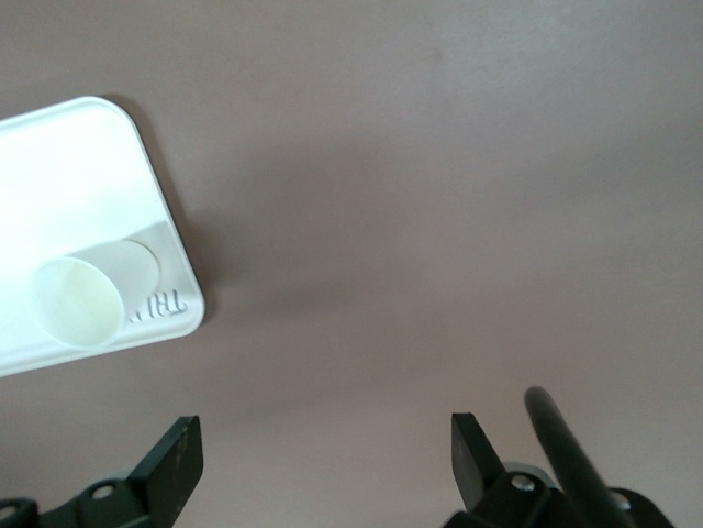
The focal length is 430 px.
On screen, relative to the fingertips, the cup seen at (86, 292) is higher.
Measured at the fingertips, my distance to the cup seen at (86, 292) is 29.6 centimeters.
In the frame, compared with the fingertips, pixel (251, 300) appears higher.
